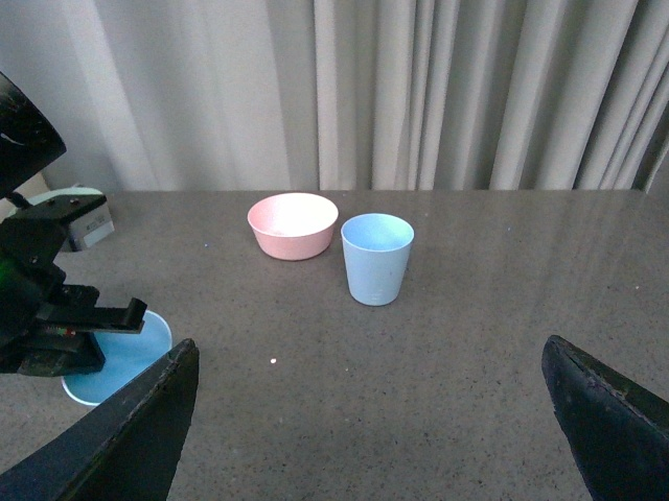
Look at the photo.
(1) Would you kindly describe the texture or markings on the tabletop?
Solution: The dark grey-brown surface is scattered with small pale specks.
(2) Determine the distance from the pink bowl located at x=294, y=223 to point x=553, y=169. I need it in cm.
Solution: The segment joining the pink bowl located at x=294, y=223 and point x=553, y=169 has a length of 45.4 cm.
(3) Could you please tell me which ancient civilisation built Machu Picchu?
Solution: The Inca civilisation
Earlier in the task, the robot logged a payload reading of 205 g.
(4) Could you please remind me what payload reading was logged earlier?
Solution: The payload reading logged earlier was 205 g.
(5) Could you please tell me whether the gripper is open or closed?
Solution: It is open.
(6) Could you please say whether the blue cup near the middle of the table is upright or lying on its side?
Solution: The blue cup near the middle is standing upright.
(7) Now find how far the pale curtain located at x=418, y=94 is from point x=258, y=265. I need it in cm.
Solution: distance from point x=258, y=265 to the pale curtain located at x=418, y=94 is roughly 34.8 cm
